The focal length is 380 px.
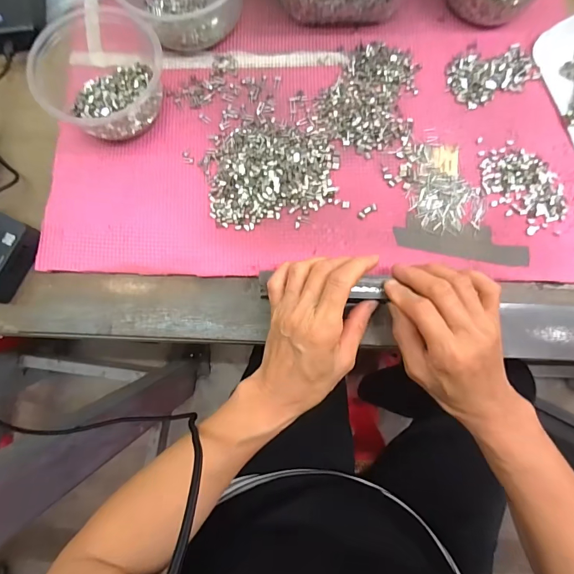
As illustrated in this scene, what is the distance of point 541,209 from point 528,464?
0.733 feet

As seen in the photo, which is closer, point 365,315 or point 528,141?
point 365,315

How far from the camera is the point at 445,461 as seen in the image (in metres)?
0.56

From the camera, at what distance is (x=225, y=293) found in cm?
36.1

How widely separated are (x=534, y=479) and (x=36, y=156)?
0.54m

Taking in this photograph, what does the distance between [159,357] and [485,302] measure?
2.883 ft

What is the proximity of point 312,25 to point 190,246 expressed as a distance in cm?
27.0

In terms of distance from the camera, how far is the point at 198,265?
0.35 m

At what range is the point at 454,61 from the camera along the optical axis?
15.20 inches

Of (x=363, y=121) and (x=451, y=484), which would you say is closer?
(x=363, y=121)

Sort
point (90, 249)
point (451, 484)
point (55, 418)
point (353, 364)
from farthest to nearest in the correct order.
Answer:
1. point (55, 418)
2. point (451, 484)
3. point (90, 249)
4. point (353, 364)

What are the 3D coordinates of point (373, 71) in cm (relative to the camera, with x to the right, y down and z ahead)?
(8.7, -21.9, 38.1)

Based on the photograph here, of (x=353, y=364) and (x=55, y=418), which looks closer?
(x=353, y=364)

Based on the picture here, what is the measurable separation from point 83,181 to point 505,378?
42.0 cm

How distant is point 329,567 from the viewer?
29.6 centimetres

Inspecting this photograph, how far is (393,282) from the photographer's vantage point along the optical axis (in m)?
0.32

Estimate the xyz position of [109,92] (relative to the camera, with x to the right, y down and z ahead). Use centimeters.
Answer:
(-17.6, -19.2, 36.6)

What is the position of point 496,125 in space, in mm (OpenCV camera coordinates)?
(206, -160, 375)

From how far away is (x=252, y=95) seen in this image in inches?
15.04

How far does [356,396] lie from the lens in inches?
35.65

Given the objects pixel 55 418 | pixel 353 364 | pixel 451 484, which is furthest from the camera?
pixel 55 418

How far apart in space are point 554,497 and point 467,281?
171mm

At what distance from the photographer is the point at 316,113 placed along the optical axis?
378 millimetres
